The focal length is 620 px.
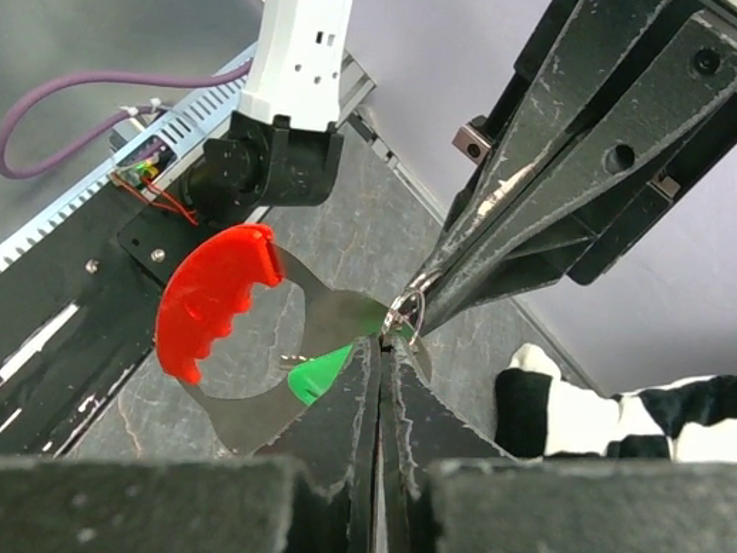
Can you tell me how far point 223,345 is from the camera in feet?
1.75

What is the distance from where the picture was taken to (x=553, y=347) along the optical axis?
0.93 meters

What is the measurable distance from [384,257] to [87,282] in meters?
0.33

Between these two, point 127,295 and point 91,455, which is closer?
point 91,455

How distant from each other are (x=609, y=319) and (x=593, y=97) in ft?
2.53

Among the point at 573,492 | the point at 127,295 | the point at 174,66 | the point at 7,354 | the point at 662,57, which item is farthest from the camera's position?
the point at 174,66

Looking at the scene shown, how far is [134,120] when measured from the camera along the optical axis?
1.791ft

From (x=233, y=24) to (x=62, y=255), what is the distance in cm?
32.2

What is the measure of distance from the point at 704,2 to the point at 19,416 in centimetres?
44.8

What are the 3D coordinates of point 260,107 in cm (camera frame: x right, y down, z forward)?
(-7.7, -12.2, 44.6)

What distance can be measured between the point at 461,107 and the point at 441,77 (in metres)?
0.04

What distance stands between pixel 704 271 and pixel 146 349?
669 millimetres

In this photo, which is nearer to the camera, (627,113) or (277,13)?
(627,113)

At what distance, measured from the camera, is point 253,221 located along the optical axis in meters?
0.59

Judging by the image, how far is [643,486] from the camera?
0.107 feet

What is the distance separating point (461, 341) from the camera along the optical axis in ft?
2.42

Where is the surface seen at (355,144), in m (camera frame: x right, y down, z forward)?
(-0.014, -0.156, 0.733)

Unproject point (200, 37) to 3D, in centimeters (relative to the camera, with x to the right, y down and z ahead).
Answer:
(-16.9, -24.1, 62.5)

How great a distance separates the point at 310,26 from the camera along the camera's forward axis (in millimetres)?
430

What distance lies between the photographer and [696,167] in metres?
0.20

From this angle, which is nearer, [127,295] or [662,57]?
[662,57]

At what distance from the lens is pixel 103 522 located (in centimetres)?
3.2

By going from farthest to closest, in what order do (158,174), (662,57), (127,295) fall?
(158,174), (127,295), (662,57)
